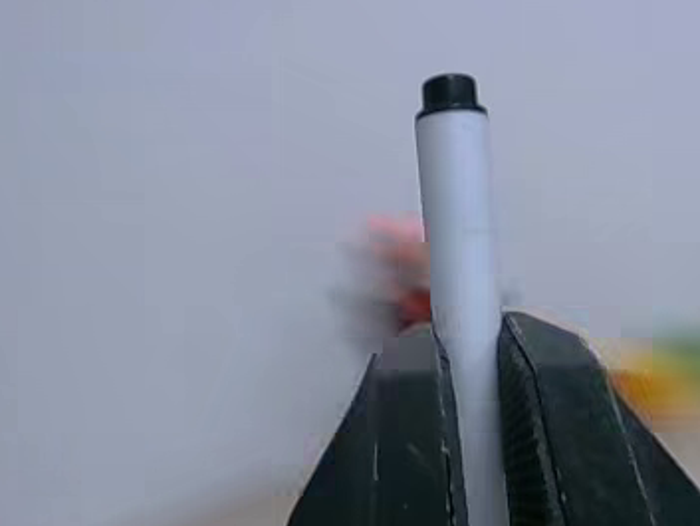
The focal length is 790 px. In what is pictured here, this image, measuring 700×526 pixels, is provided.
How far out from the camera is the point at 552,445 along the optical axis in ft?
0.220

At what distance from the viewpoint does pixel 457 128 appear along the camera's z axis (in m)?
0.097

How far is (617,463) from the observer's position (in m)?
0.066

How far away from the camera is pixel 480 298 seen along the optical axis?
0.094 m
